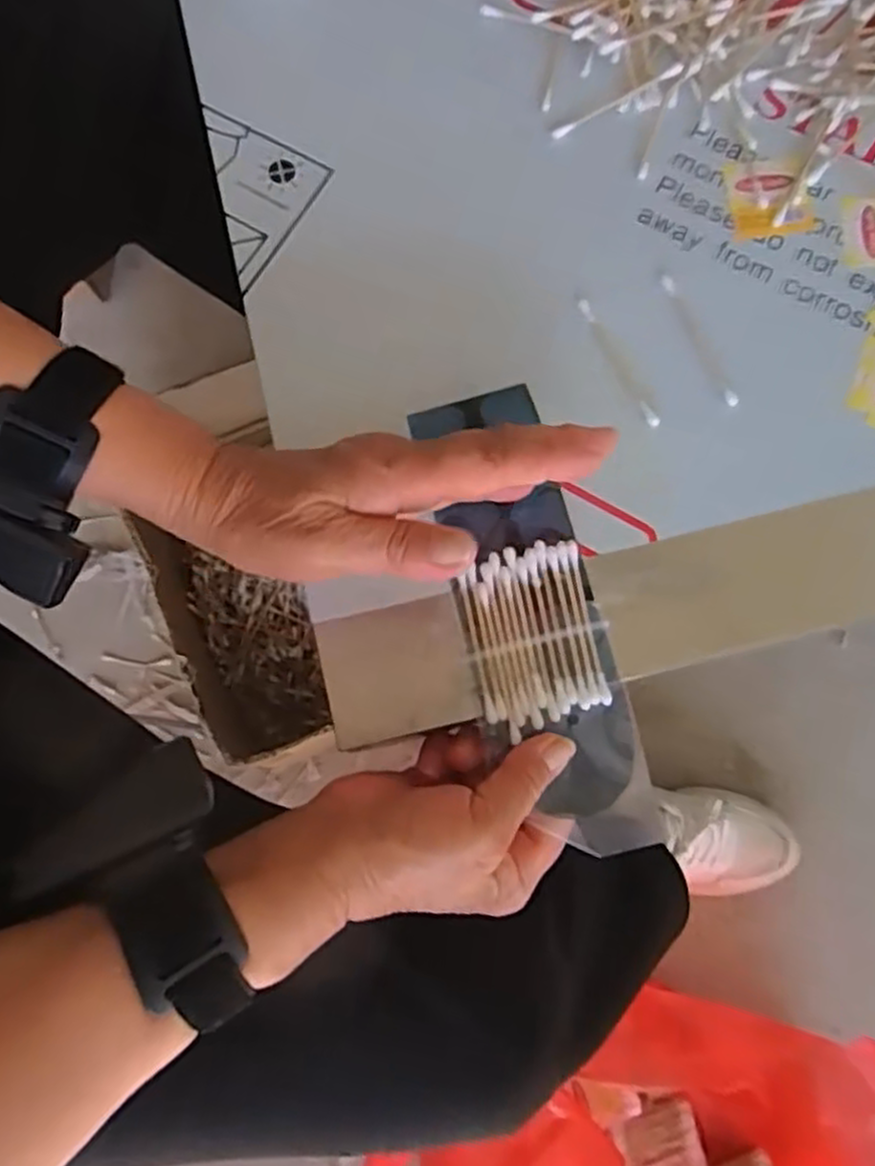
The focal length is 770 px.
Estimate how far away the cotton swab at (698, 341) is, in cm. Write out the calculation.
Edge pixels: (663, 274), (734, 408)
True size ~ 7.2 cm
Size in the image = sqrt((734 - 663)**2 + (408 - 274)**2) = 152 px
Distance = focal length * true size / size in the image = 770 * 7.2 / 152 = 36.5 cm
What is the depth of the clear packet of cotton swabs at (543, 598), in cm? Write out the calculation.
Edge pixels: (454, 401), (603, 856)
True size ~ 21.4 cm
Size in the image = sqrt((603 - 454)**2 + (856 - 401)**2) = 479 px
Distance = focal length * true size / size in the image = 770 * 21.4 / 479 = 34.4 cm
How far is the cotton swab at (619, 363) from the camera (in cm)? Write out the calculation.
Edge pixels: (577, 299), (658, 426)
True size ~ 7.2 cm
Size in the image = sqrt((658 - 577)**2 + (426 - 299)**2) = 151 px
Distance = focal length * true size / size in the image = 770 * 7.2 / 151 = 36.7 cm
